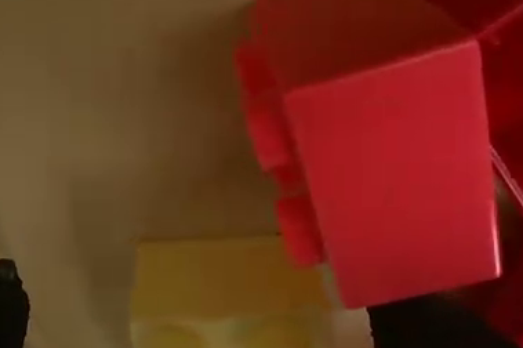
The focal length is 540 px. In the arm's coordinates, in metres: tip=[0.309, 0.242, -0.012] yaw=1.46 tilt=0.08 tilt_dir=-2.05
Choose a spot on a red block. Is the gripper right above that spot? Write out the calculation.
Red block: at (362, 82)
Where the gripper would land: (194, 290)
Gap right in the image ~ 0.019 m
Gap up in the image ~ 0.049 m
Image right, in the arm's axes = (cos(yaw), sin(yaw)) = (cos(1.46), sin(1.46)) = (0.111, 0.994)
Image up, in the arm's axes = (-sin(yaw), cos(yaw)) = (-0.994, 0.111)
Move = gap right * image right + gap up * image up = 0.019 * (0.111, 0.994) + 0.049 * (-0.994, 0.111) = (-0.047, 0.024) m
Target = tip + move = (0.309, 0.242) + (-0.047, 0.024) = (0.262, 0.266) m
Length of the move = sqrt((-0.047)**2 + 0.024**2) = 0.053 m
Lined up (within 0.02 m)? 0.053 >= 0.02, so no
